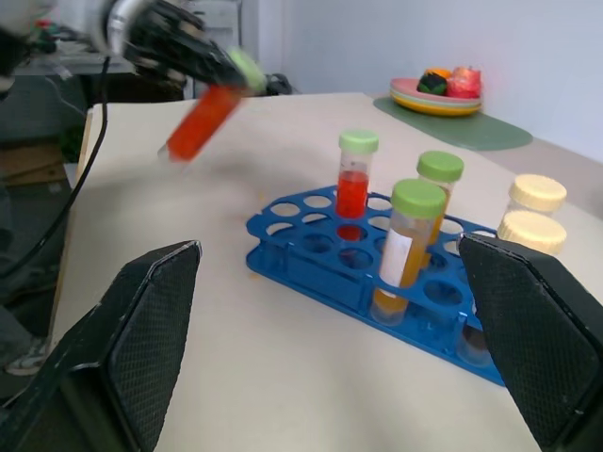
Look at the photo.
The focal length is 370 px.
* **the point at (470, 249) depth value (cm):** 9.7
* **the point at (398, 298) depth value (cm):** 27.3
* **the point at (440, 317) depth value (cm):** 28.0
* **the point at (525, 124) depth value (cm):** 71.7
